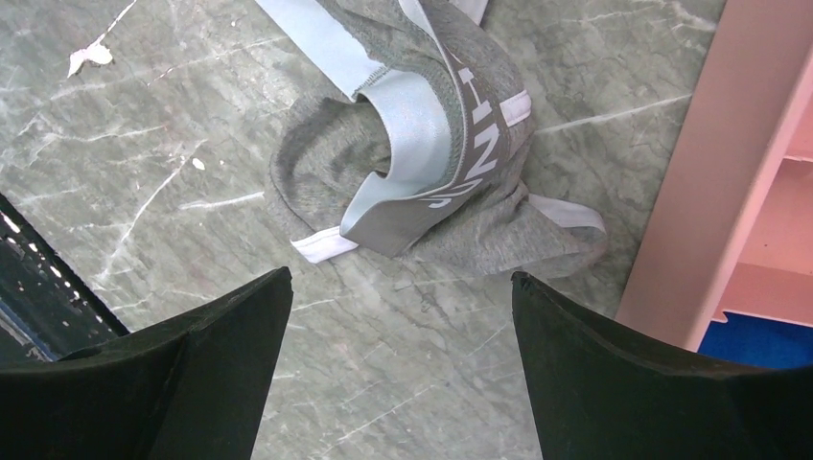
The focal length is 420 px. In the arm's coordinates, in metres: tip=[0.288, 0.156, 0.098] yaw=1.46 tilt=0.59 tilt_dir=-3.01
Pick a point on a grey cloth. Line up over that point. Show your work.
Grey cloth: pixel (495, 237)
Where the gripper would land: (420, 233)
Error right in the image ≈ 0.035 m
Error up in the image ≈ 0.004 m
Image right, in the arm's axes = (cos(yaw), sin(yaw)) = (cos(1.46), sin(1.46)) = (0.111, 0.994)
Image up, in the arm's axes = (-sin(yaw), cos(yaw)) = (-0.994, 0.111)
Move = error right × image right + error up × image up = 0.035 × (0.111, 0.994) + 0.004 × (-0.994, 0.111) = (0.000, 0.035) m
Target = tip + move = (0.288, 0.156) + (0.000, 0.035) = (0.288, 0.191) m
Length of the move = √(0.000² + 0.035²) = 0.035 m
Lined up to begin with (within 0.02 m)? 0.035 ≥ 0.02, so no
